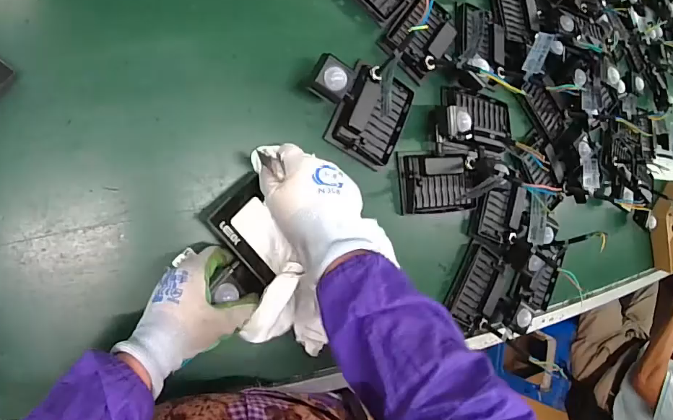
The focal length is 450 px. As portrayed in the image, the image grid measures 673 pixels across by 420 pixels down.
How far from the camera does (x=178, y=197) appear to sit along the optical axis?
434 millimetres

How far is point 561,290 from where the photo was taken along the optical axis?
0.671 metres

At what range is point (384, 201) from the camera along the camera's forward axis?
53.3 centimetres

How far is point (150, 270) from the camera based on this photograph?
42.6cm

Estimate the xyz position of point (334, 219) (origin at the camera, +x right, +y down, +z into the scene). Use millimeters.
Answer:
(-2, 8, 394)

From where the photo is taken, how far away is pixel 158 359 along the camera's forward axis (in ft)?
1.040

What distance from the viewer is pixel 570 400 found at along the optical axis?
1132 mm

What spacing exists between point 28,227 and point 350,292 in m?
0.314

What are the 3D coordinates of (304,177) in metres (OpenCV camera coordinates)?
(-0.028, -0.029, 0.401)

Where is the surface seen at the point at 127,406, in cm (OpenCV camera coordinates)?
(-14.8, 14.4, 27.6)

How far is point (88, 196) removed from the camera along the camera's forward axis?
0.388 metres

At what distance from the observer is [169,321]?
13.12 inches

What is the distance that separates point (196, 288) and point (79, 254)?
0.456 ft

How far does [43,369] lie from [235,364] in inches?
8.70

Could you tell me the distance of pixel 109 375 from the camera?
27.8cm
